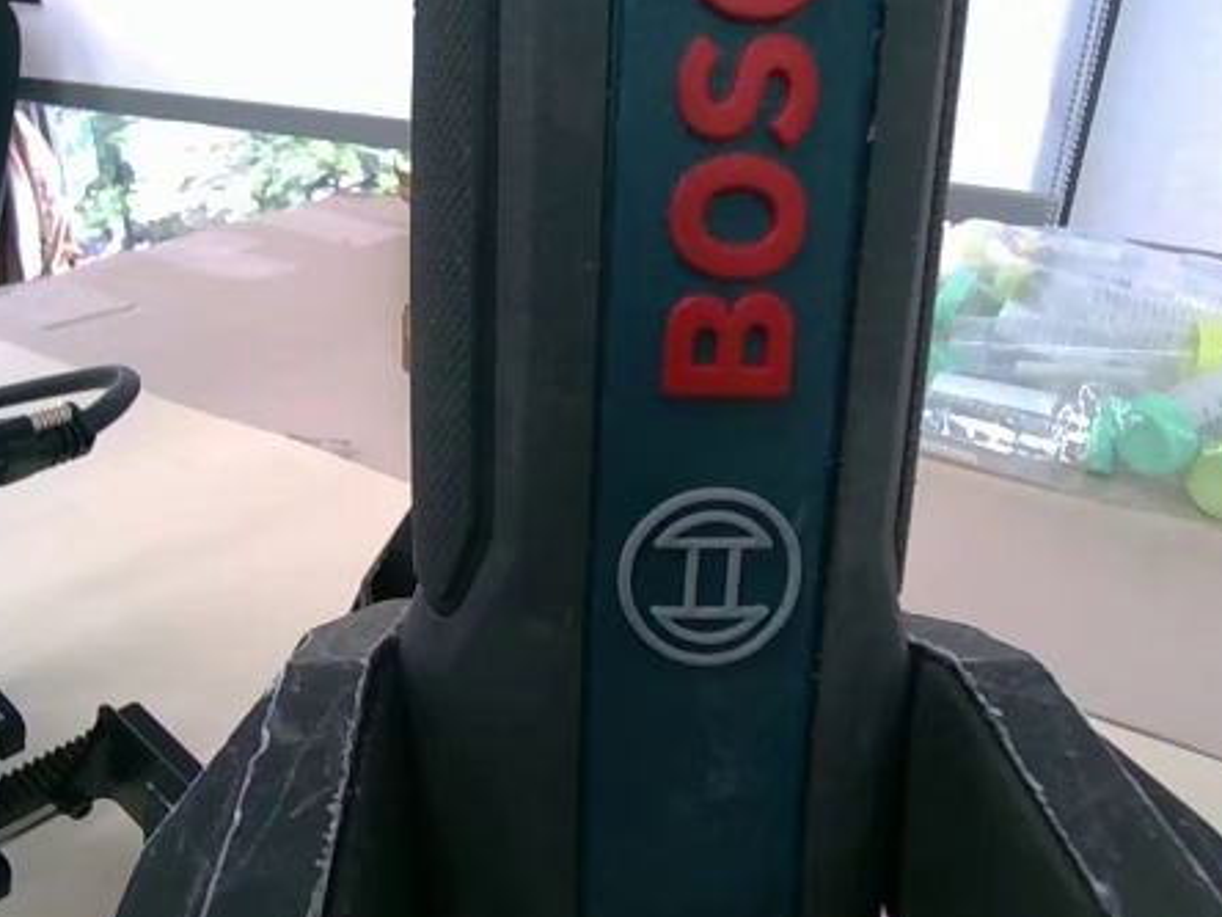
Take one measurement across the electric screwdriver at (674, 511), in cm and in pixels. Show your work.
Real size ≈ 3.1 cm
Edge pixels: (417, 505), (904, 517)
Size in the image = √((904 − 417)² + (517 − 505)²) = 487 px
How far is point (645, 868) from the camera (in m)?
0.071
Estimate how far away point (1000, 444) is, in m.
0.447
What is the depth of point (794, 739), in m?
0.070
